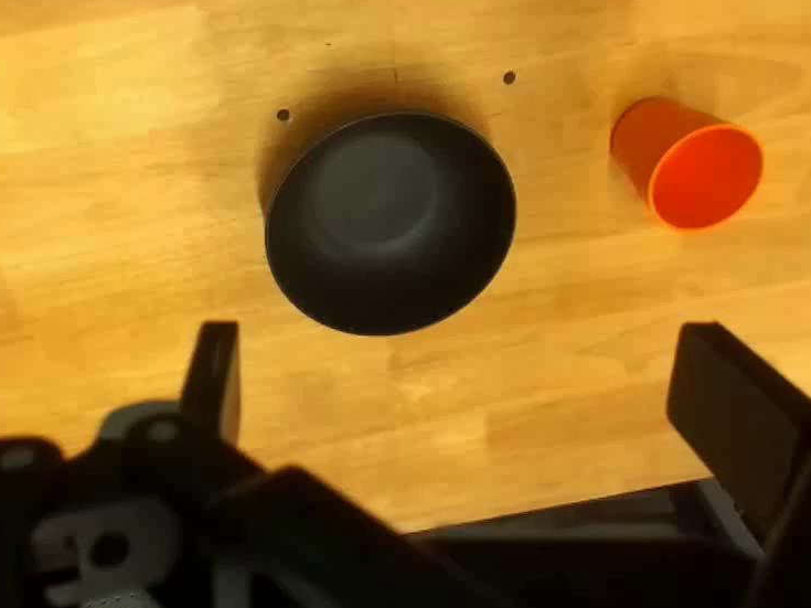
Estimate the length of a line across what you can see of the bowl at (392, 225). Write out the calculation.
Actual span ≈ 17.4 cm
Opposite edges: (265, 224), (514, 224)
Apparent span = 514 - 265 = 249 px
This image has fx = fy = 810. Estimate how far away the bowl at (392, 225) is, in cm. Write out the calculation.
Depth = focal length * actual span / apparent span = 810 * 17.4 / 249 = 56.6 cm
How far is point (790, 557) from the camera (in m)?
0.08
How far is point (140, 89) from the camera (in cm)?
54.4
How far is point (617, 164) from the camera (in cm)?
60.6
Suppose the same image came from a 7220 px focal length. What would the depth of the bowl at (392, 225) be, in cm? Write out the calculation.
Depth = focal length * actual span / apparent span = 7220 * 17.4 / 249 = 504.5 cm
